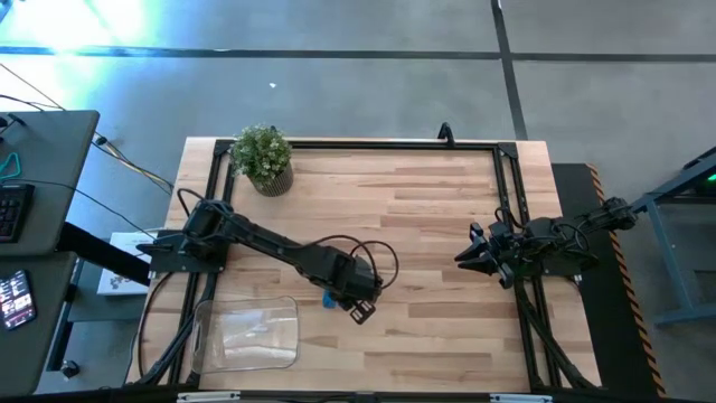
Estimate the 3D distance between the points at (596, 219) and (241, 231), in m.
0.827
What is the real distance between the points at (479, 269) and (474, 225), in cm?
11.2
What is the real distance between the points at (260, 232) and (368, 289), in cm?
24.2
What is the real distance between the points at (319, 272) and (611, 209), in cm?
73.8
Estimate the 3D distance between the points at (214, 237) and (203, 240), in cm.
2.3
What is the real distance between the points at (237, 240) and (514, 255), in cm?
61.8
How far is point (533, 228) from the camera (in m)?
0.778
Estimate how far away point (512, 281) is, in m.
0.783
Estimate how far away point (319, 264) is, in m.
0.687
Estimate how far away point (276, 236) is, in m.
0.678
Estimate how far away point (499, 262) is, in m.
0.815
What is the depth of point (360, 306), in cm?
81.5
